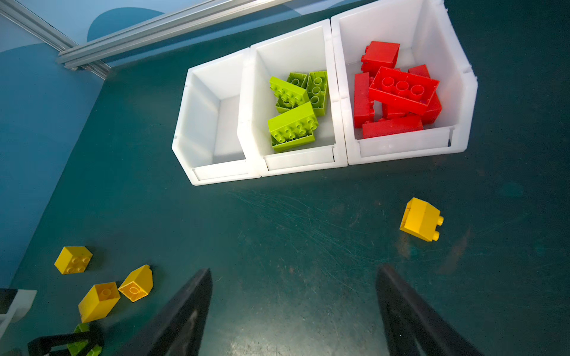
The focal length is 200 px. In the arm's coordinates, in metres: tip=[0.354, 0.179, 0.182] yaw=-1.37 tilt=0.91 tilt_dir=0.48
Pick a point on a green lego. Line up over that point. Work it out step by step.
Green lego: pixel (317, 85)
Spot straight below the gripper: (335, 272)
Error right in the image ≈ -0.001 m
Error up in the image ≈ 0.242 m
Image right, in the arm's axes = (cos(yaw), sin(yaw)) = (cos(-1.37), sin(-1.37)) = (0.199, -0.980)
Image up, in the arm's axes = (-sin(yaw), cos(yaw)) = (0.980, 0.199)
Move = error right × image right + error up × image up = -0.001 × (0.199, -0.980) + 0.242 × (0.980, 0.199) = (0.237, 0.049) m
Goal = tip + move = (0.354, 0.179) + (0.237, 0.049) = (0.591, 0.228) m
Distance to move = √(0.237² + 0.049²) = 0.242 m
Already lined up (within 0.02 m)? 0.242 ≥ 0.02, so no
